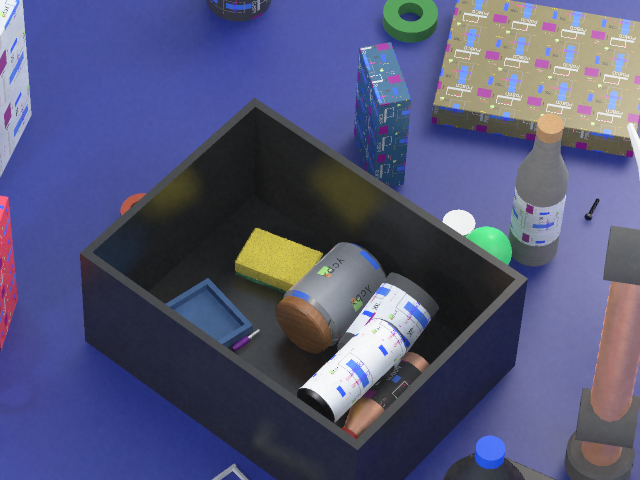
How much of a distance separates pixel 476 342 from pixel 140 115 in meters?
0.60

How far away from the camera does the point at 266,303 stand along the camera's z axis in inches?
132.80

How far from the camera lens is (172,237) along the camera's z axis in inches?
131.90

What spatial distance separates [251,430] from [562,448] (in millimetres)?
360

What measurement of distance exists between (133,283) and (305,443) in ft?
0.86

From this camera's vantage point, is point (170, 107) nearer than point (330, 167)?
No

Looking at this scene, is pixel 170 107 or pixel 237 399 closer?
pixel 237 399

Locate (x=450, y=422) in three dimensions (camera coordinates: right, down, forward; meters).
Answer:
(0.148, 0.207, 3.256)

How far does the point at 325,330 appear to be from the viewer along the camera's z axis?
10.754 ft

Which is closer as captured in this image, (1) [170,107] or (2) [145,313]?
(2) [145,313]

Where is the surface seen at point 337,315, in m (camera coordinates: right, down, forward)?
(0.020, 0.086, 3.283)

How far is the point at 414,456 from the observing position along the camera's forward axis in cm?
321.9

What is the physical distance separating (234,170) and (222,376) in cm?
32.6

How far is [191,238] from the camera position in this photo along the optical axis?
339.4 centimetres

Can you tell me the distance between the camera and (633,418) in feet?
10.32

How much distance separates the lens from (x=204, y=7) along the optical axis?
11.991 feet

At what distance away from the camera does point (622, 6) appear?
3677mm

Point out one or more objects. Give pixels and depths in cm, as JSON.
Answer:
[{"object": "sponge", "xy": [274, 260], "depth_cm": 337.7}, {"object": "bottle", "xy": [539, 197], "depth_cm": 331.6}]
